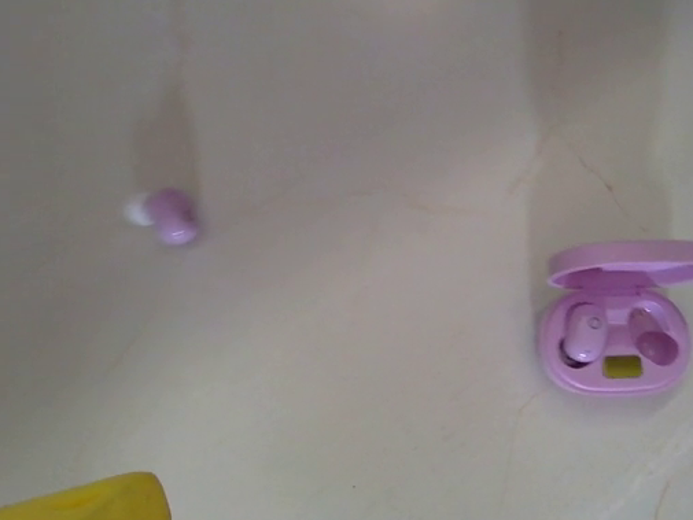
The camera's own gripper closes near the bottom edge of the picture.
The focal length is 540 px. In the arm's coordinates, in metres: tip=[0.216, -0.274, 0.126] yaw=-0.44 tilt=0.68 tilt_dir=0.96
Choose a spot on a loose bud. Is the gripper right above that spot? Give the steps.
Loose bud: at (166, 217)
Where the gripper would land: (397, 457)
Error right in the image ≈ -0.085 m
Error up in the image ≈ 0.086 m
Image right, in the arm's axes = (cos(yaw), sin(yaw)) = (cos(-0.44), sin(-0.44)) = (0.905, -0.426)
Image up, in the arm's axes = (-sin(yaw), cos(yaw)) = (0.426, 0.905)
Move = error right × image right + error up × image up = -0.085 × (0.905, -0.426) + 0.086 × (0.426, 0.905) = (-0.040, 0.114) m
New position = tip + move = (0.216, -0.274) + (-0.040, 0.114) = (0.176, -0.160) m
Distance to move = √((-0.040)² + 0.114²) = 0.121 m
Lined up (within 0.02 m)? 0.121 ≥ 0.02, so no
